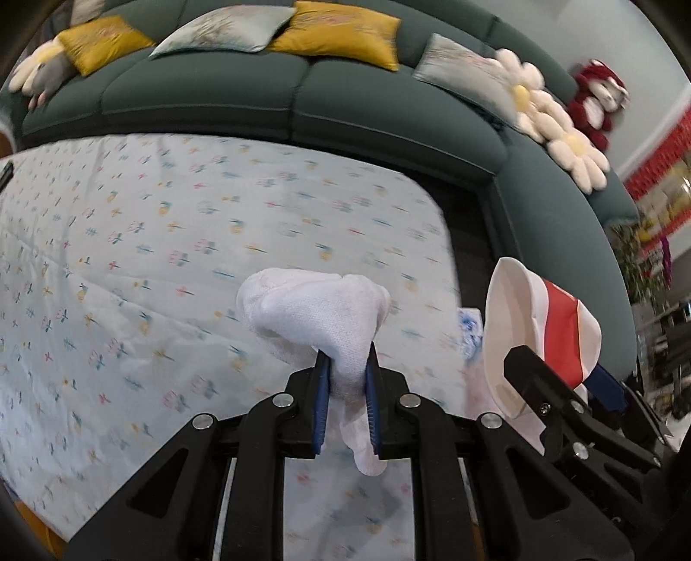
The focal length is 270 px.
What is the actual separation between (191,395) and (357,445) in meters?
0.148

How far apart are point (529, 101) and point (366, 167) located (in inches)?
49.37

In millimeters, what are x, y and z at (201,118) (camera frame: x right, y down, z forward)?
(-421, -471, 585)

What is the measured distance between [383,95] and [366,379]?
76.9 centimetres

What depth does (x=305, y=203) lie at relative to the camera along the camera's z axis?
29.7 centimetres

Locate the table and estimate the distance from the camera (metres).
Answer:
(129, 259), 0.208 metres

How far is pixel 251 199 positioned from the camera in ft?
0.919

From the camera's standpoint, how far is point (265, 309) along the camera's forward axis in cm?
10.5

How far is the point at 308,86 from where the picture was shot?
0.581m

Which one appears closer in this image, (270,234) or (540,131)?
(270,234)

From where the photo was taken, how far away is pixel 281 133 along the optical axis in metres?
0.698

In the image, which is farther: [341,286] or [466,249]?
[466,249]

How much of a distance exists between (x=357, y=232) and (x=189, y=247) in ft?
0.605

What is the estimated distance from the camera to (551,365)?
0.338 ft

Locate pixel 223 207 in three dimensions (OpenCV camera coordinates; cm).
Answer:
(-13.6, -8.1, 26.6)

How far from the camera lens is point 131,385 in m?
0.162

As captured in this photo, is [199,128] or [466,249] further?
[466,249]

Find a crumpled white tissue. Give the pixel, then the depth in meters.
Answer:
(320, 314), 0.096 meters

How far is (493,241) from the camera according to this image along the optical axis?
0.793 meters
